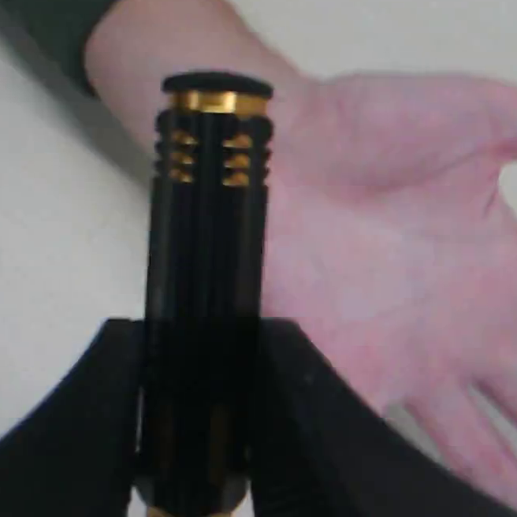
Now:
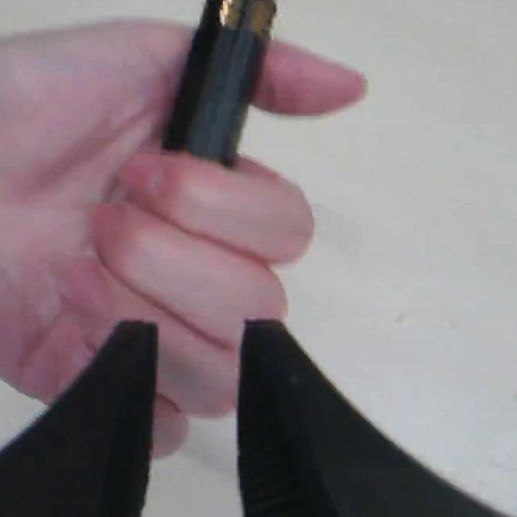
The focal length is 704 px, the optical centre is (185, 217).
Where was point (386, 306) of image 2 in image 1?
out of view
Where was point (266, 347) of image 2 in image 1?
on the gripper
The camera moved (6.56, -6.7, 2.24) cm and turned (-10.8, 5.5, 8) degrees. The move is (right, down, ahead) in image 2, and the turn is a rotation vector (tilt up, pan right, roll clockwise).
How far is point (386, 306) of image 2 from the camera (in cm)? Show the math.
Same point in image 1: out of view, so can't triangulate
Depth ≈ 31.0 cm
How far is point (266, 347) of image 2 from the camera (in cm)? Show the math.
Same point in image 1: it moves with the camera, so can't triangulate
Depth ≈ 10.4 cm
